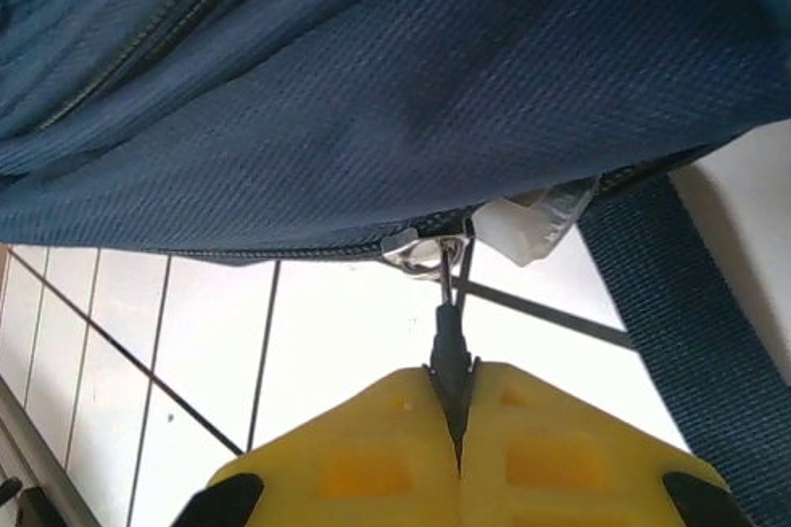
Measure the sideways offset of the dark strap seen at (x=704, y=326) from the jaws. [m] 0.054 m to the right
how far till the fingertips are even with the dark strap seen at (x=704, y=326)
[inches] Roughly 1.6 in
